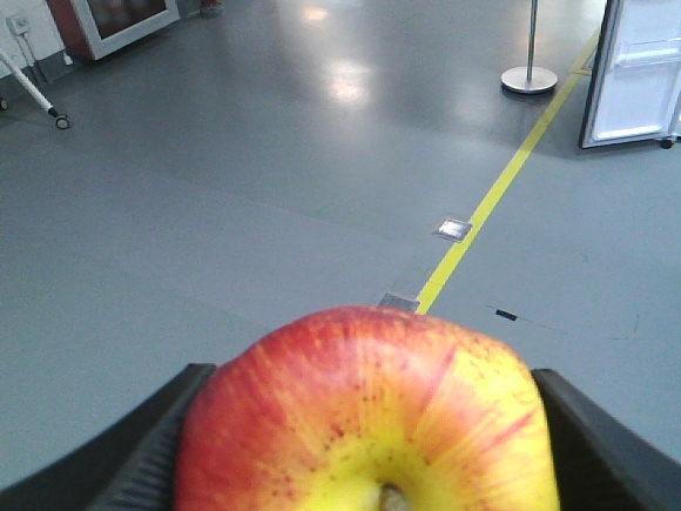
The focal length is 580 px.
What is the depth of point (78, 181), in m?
2.469
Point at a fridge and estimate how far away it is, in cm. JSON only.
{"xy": [672, 69], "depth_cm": 215.9}
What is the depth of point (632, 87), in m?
2.177
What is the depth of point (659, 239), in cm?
195.7
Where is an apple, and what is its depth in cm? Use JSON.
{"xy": [371, 435], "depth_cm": 9.3}
